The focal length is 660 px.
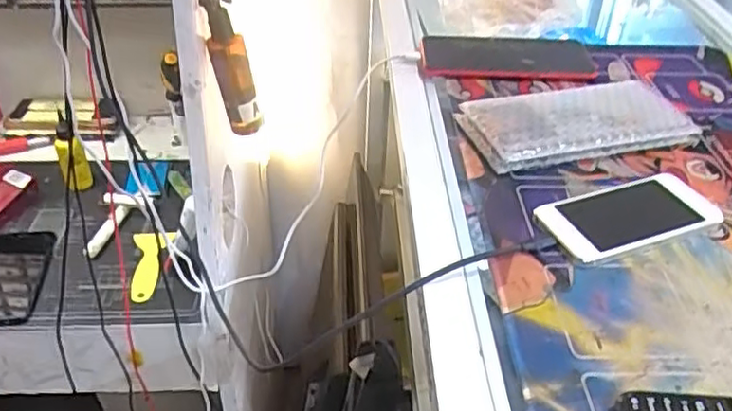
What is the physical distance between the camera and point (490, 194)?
0.481 metres

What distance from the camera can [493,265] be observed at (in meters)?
0.418

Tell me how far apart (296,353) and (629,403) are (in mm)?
1204

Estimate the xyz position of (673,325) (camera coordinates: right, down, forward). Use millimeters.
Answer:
(180, 70, 387)

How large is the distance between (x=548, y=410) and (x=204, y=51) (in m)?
0.473

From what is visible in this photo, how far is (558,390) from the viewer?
1.129 feet

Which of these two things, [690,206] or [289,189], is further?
[289,189]

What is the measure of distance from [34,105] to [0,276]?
36.6 centimetres

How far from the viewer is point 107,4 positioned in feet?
2.979

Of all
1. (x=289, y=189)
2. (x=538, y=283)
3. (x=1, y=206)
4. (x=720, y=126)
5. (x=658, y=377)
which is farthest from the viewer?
(x=289, y=189)

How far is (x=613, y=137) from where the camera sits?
0.519 meters

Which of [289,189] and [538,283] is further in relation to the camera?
[289,189]

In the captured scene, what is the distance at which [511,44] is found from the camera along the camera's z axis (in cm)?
72.7

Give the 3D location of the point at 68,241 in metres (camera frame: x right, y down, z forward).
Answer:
(-0.379, 0.045, 0.842)

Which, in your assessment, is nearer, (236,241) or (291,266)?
(236,241)

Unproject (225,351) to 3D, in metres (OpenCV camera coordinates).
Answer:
(-0.167, 0.173, 0.782)

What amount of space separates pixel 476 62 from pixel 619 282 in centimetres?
37.0

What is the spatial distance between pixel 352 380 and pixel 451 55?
0.425 m

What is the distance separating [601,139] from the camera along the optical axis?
1.694 feet

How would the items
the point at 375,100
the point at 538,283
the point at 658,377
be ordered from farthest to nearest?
the point at 375,100, the point at 538,283, the point at 658,377

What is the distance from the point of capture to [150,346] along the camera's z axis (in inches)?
30.09

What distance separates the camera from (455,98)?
583 mm

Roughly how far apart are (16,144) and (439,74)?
0.717m
